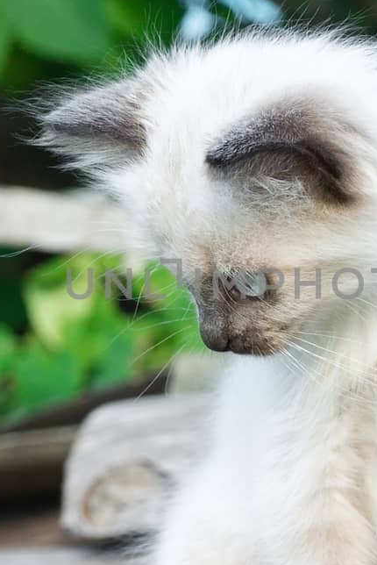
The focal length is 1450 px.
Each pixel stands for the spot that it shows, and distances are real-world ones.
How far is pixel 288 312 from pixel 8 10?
331 cm

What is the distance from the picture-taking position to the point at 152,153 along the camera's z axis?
8.14ft

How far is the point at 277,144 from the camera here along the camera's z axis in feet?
7.05

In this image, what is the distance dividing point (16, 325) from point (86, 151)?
4.31 metres

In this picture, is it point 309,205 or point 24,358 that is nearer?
point 309,205

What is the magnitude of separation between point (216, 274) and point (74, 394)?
119 inches

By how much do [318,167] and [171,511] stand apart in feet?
3.15

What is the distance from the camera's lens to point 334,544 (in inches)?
96.2

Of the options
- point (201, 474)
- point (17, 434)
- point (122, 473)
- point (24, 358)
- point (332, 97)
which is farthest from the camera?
point (24, 358)

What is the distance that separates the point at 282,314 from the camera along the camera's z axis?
239cm

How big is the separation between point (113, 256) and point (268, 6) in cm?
198

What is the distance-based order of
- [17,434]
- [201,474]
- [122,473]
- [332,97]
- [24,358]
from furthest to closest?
1. [24,358]
2. [17,434]
3. [122,473]
4. [201,474]
5. [332,97]

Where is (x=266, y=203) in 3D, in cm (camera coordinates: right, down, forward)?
(13, -13, 232)

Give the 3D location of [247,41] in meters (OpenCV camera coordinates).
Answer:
(0.11, -0.45, 2.69)

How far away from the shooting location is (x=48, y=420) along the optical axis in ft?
15.1

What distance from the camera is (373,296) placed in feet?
7.96

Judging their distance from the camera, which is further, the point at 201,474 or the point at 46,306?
the point at 46,306

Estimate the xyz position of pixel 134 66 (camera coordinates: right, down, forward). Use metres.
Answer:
(-0.11, -0.44, 2.99)

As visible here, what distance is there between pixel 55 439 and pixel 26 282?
7.81 ft

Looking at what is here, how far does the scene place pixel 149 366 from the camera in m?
5.64

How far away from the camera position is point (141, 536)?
11.7 ft

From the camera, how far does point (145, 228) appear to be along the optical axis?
2.60 metres

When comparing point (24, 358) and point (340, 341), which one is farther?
point (24, 358)
